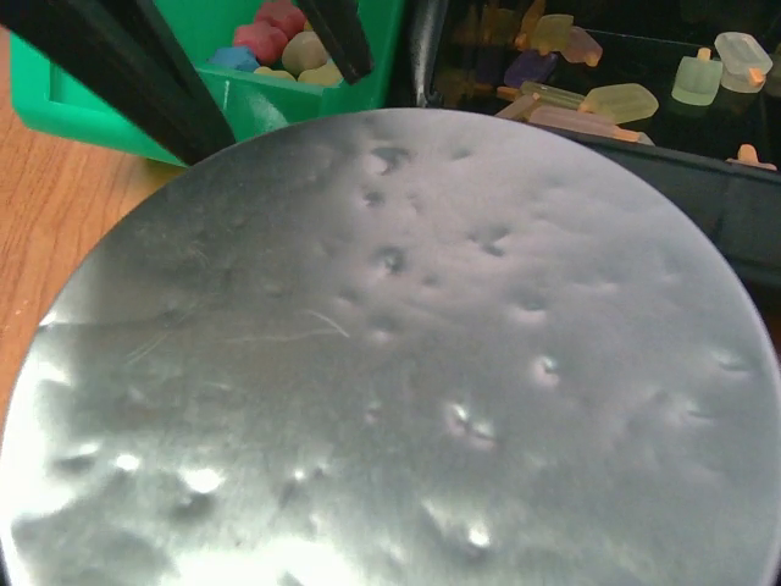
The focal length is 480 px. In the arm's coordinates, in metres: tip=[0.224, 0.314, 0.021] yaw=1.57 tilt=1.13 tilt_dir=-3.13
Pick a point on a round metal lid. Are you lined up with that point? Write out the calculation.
Round metal lid: at (394, 347)
Spot straight below the gripper: (396, 461)
Error right in the picture ~ 0.002 m
Error up in the picture ~ -0.006 m (measured in the arm's xy plane; from this camera angle, the point appears above the landing spot)
Picture right, in the arm's axes = (cos(yaw), sin(yaw)) = (cos(1.57), sin(1.57)) = (0.001, 1.000)
Picture up, in the arm's axes = (-sin(yaw), cos(yaw)) = (-1.000, 0.001)
Move = error right * picture right + error up * picture up = 0.002 * (0.001, 1.000) + (-0.006) * (-1.000, 0.001) = (0.006, 0.002) m
Target = tip + move = (0.224, 0.314) + (0.006, 0.002) = (0.230, 0.316) m
Distance to move = sqrt(0.006**2 + 0.002**2) = 0.006 m
Lined up (within 0.02 m)? 0.006 < 0.02, so yes
